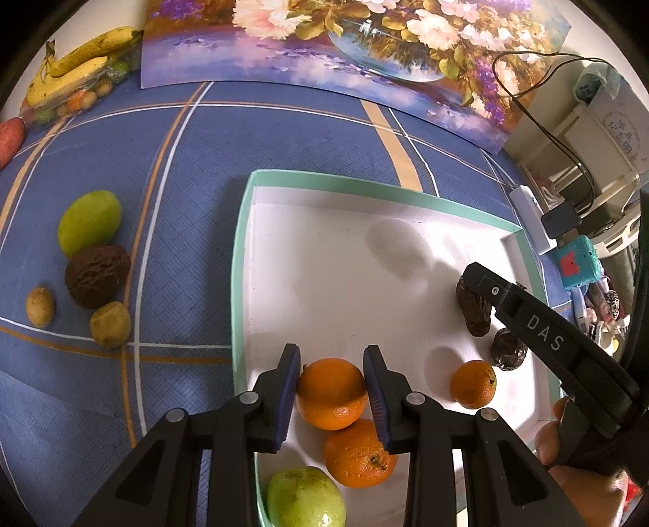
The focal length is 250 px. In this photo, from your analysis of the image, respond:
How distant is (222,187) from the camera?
153mm

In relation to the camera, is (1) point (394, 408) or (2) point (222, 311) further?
(2) point (222, 311)

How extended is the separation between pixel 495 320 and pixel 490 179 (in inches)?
9.67

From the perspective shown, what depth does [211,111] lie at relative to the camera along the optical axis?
0.176 meters

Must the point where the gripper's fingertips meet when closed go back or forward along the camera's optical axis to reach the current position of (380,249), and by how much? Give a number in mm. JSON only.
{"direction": "forward", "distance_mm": 44}

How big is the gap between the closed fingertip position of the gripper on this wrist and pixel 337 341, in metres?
0.013

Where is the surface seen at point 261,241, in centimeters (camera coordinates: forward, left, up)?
(14.8, 4.1, 2.7)

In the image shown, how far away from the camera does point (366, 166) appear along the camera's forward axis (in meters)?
0.197

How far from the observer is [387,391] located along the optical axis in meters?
0.080

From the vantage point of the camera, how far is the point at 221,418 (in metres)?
0.063

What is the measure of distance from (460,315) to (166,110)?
33.4 cm

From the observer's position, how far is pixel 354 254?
0.166 meters

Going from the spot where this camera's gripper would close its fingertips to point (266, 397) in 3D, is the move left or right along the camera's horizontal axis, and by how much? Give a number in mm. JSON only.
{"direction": "left", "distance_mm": 21}

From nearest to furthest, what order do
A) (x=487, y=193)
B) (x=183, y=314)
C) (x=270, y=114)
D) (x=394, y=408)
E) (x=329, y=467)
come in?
(x=394, y=408)
(x=329, y=467)
(x=183, y=314)
(x=270, y=114)
(x=487, y=193)

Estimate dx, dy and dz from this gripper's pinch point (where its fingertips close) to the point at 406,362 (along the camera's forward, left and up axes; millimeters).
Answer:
(20, -51, -16)

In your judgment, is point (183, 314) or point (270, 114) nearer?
point (183, 314)

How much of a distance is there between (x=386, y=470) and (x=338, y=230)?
149 millimetres

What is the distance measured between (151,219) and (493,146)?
51.6 cm

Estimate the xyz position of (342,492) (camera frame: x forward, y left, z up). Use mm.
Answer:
(109, -9, -123)

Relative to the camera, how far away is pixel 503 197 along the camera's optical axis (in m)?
0.299

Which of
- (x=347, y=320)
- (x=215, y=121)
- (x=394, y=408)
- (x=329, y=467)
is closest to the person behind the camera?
(x=394, y=408)

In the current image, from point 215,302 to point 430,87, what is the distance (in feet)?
1.219

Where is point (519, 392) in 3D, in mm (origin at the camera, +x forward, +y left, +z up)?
(177, -191, -107)

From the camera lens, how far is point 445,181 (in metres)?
0.234

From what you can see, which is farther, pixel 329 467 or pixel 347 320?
pixel 347 320

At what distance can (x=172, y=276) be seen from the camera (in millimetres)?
125

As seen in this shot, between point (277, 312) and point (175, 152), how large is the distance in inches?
6.00
